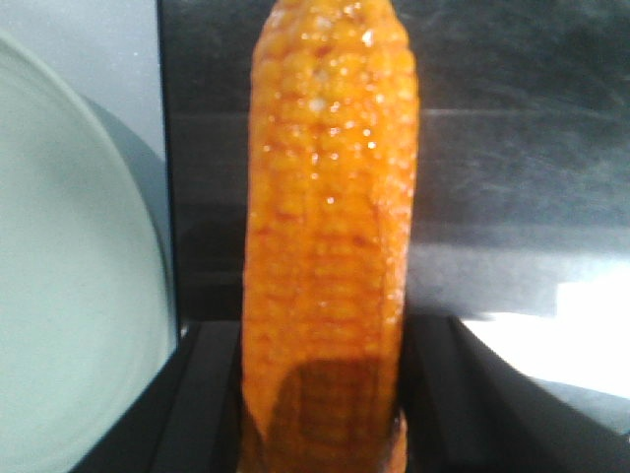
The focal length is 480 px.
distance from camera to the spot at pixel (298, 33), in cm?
8.8 centimetres
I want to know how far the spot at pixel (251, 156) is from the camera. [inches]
3.8 inches
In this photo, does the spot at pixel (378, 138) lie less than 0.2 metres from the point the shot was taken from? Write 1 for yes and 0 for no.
1
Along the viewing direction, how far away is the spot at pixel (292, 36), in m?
0.089 metres
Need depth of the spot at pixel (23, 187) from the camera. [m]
0.177 metres
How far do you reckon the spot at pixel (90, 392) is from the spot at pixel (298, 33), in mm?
159 millimetres
